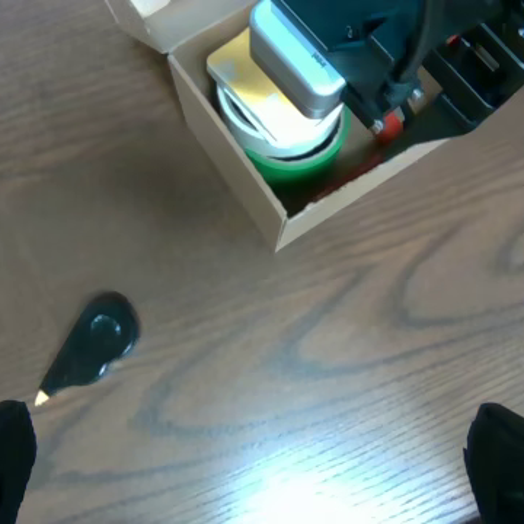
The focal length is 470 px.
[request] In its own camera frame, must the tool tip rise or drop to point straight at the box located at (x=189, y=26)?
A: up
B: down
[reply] A: up
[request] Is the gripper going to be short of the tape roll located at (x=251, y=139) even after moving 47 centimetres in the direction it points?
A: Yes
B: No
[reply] B: No
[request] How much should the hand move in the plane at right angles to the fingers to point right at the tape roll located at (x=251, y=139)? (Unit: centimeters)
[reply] Right 0.3 centimetres, up 0.9 centimetres.
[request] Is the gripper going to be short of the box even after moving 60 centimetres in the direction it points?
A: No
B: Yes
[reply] A: No
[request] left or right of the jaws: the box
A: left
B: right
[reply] A: left
